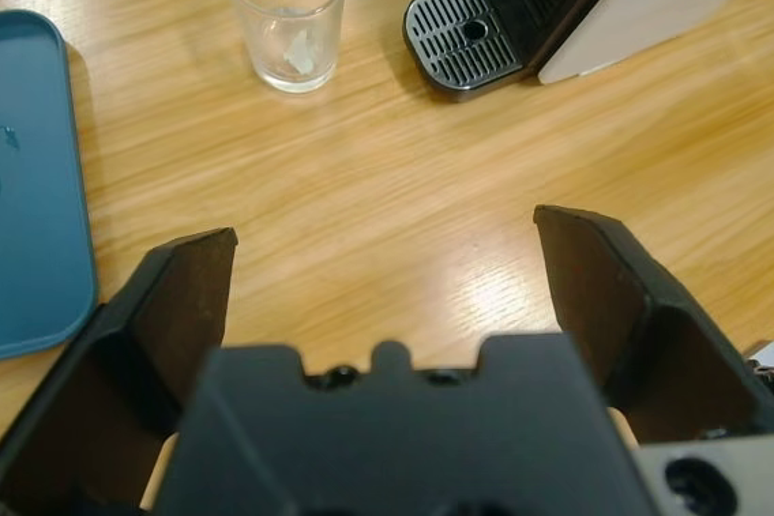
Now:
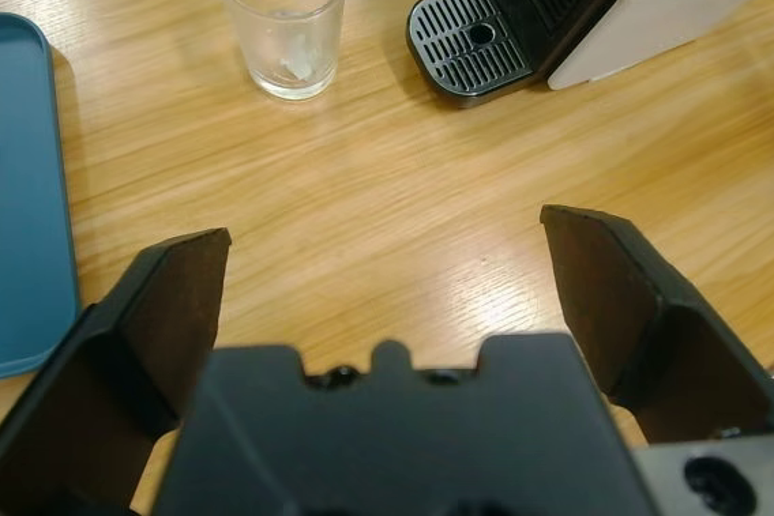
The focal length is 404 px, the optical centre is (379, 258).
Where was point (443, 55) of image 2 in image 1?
[438, 50]
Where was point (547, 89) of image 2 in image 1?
[537, 83]
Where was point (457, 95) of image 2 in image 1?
[451, 89]
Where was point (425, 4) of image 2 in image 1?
[421, 1]
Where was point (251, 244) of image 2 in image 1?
[257, 230]
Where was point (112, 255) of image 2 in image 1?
[126, 240]
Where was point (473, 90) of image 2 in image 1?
[466, 84]
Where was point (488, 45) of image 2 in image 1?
[481, 41]
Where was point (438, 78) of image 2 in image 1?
[433, 72]
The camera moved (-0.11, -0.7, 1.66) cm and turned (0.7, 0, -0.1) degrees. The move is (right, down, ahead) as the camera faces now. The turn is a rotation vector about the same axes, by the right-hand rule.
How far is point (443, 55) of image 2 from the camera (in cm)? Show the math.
Same point in image 1: (438, 50)
Lens distortion: small
With the camera's turn undone = (438, 50) rotated by (-0.7, 0, 0.1) degrees = (438, 56)
Parallax in x = 438 − 443 = -5 px, too small to triangulate
Depth by eye ≈ 28.6 cm
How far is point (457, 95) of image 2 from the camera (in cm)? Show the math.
Same point in image 1: (451, 89)
Lens distortion: small
With the camera's turn undone = (451, 89) rotated by (-0.7, 0, 0.1) degrees = (451, 95)
Parallax in x = 451 − 457 = -6 px, too small to triangulate
Depth by eye ≈ 28.6 cm
